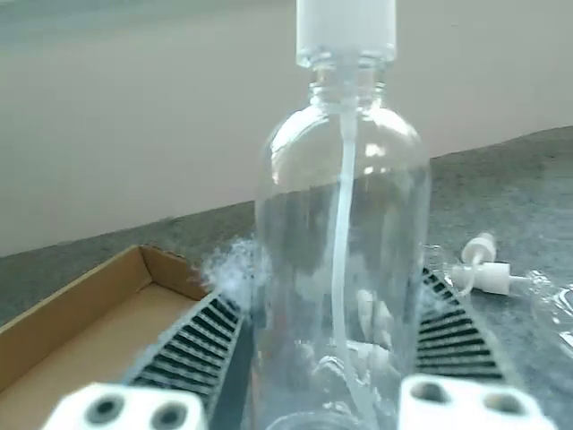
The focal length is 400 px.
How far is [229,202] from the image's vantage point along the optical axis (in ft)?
1.60

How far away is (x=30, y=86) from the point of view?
390 millimetres

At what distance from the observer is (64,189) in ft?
1.45

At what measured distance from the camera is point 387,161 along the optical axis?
9.2 cm

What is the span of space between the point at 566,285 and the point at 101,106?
0.44 m

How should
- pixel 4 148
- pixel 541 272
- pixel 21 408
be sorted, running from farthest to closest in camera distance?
pixel 4 148
pixel 541 272
pixel 21 408

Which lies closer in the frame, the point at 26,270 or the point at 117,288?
the point at 117,288

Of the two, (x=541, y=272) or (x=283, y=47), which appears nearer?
(x=541, y=272)

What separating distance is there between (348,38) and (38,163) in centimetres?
43.4

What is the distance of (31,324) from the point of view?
297mm

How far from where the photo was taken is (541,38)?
47.6cm

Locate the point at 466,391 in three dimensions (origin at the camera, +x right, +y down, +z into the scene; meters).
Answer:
(0.033, 0.033, 0.074)

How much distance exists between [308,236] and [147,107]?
1.229 feet

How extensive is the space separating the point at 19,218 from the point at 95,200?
83mm

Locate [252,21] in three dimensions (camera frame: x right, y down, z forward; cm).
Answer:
(-3.4, -19.2, 40.5)

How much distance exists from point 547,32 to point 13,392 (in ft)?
2.08

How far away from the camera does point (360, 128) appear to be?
9.2 cm

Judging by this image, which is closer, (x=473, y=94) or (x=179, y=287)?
(x=179, y=287)

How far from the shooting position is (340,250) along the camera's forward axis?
0.10m

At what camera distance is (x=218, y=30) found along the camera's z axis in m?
0.40

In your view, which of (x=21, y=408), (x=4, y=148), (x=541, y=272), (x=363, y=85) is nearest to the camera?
(x=363, y=85)

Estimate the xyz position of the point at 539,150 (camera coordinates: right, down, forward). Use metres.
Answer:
(0.315, -0.079, 0.504)

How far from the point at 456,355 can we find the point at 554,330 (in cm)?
23.1
